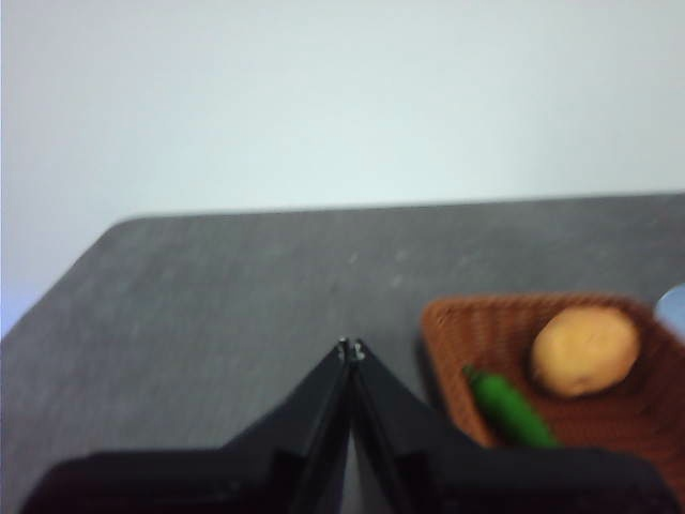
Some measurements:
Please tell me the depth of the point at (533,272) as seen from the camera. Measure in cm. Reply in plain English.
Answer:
It's 58.9 cm away.
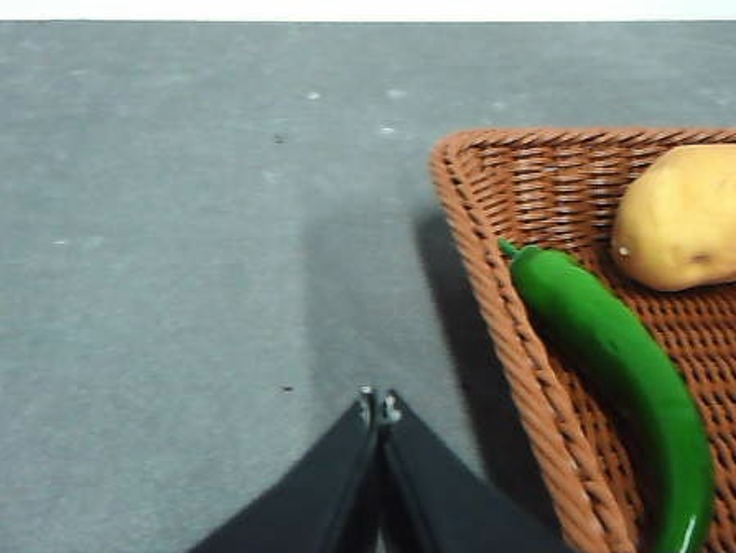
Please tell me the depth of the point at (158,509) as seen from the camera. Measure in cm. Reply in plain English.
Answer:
It's 24.9 cm away.
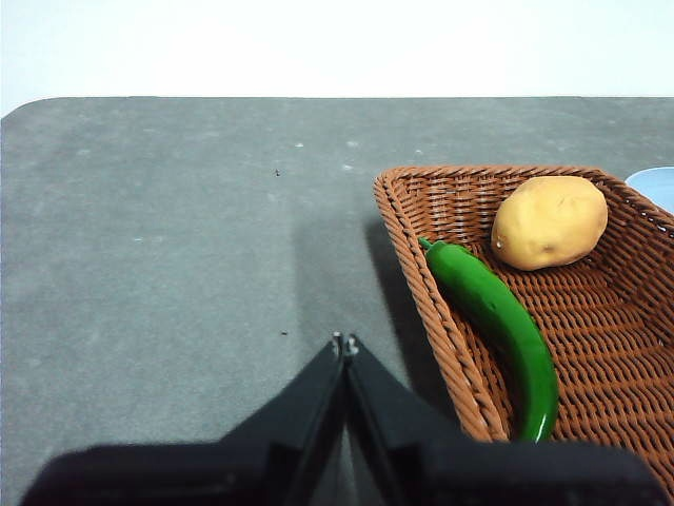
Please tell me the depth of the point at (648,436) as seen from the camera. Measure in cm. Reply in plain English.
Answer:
It's 23.5 cm away.
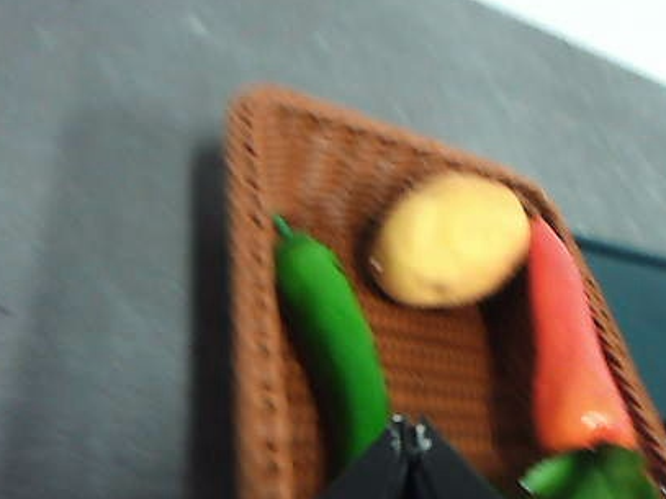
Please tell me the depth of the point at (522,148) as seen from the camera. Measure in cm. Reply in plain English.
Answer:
It's 59.2 cm away.
